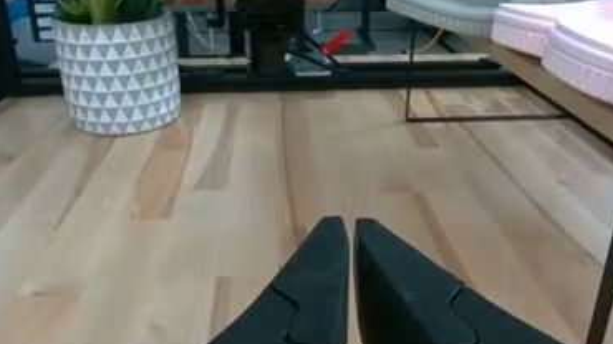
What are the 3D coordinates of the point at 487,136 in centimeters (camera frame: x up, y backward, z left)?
(4.1, -60.7, -20.4)

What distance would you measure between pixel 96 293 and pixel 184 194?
14.0 cm

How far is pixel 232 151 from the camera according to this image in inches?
22.52

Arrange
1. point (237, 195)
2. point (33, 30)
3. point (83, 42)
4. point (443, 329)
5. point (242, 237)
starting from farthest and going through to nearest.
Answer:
point (33, 30)
point (83, 42)
point (237, 195)
point (242, 237)
point (443, 329)

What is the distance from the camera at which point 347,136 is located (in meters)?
0.61

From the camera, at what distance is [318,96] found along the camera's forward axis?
72.6 centimetres

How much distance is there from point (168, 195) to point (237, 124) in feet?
0.58

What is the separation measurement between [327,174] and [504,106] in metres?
0.30

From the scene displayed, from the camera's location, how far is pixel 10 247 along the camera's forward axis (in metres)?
0.42

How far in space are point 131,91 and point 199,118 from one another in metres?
0.09

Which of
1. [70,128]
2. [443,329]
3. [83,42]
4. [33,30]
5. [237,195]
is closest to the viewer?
[443,329]

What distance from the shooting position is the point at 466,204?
0.47 meters

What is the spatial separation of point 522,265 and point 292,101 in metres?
0.40

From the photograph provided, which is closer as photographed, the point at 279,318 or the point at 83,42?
the point at 279,318

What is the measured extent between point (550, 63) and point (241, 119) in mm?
430

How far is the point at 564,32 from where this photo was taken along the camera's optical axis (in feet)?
0.87

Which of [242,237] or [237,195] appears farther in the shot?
[237,195]

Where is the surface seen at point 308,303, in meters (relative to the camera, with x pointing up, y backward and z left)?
(-0.017, -0.070, 0.000)

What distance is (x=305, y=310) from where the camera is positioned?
0.07 m

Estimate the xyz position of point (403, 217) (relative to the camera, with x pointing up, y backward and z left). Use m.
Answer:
(-0.037, -0.454, -0.081)

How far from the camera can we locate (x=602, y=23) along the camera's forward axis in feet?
0.93

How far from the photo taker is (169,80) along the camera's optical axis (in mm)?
620
